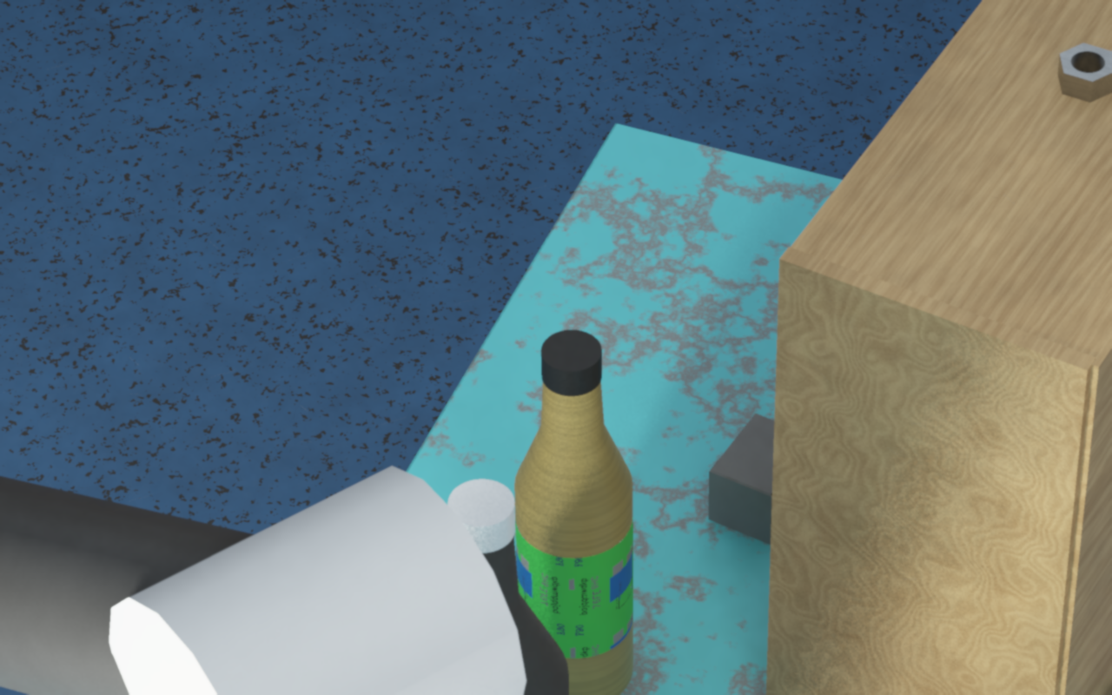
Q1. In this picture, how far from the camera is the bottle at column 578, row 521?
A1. Along the camera's viewing axis, the bottle at column 578, row 521 is 2.08 m out.

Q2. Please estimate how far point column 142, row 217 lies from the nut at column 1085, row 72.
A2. The direct distance between point column 142, row 217 and the nut at column 1085, row 72 works out to 1.65 m.

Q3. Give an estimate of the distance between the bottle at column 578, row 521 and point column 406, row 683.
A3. Between the bottle at column 578, row 521 and point column 406, row 683, the distance is 0.59 m.

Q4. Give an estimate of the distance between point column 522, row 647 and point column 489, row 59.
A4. The distance from point column 522, row 647 to point column 489, row 59 is 1.85 m.

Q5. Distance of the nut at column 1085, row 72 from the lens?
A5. Along the camera's viewing axis, the nut at column 1085, row 72 is 2.04 m out.

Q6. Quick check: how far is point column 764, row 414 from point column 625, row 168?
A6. Between point column 764, row 414 and point column 625, row 168, the distance is 0.23 m.

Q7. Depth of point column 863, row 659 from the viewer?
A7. The distance from the camera to point column 863, row 659 is 2.09 m.

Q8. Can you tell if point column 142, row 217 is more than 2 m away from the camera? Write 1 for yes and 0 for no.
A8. 1

